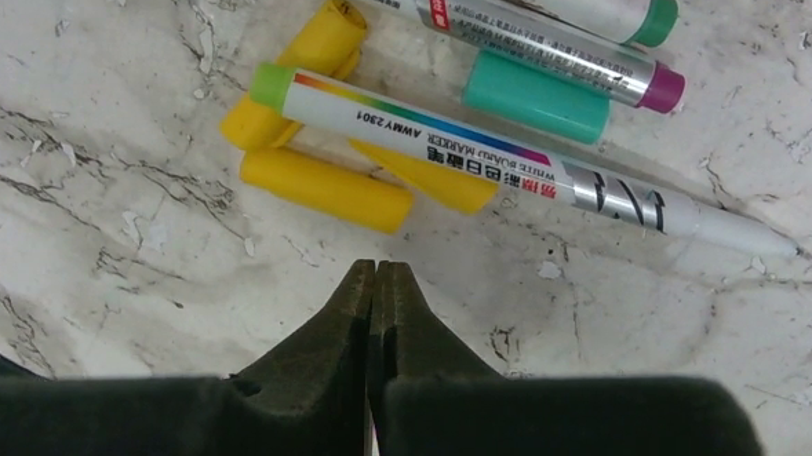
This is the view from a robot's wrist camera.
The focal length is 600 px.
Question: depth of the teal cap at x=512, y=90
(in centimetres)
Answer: around 12.6 centimetres

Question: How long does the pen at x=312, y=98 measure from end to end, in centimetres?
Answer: around 12.9 centimetres

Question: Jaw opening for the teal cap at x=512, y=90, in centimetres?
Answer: around 1.1 centimetres

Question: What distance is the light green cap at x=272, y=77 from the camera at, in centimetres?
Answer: around 12.1 centimetres

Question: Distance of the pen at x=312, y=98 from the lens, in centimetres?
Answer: around 12.1 centimetres

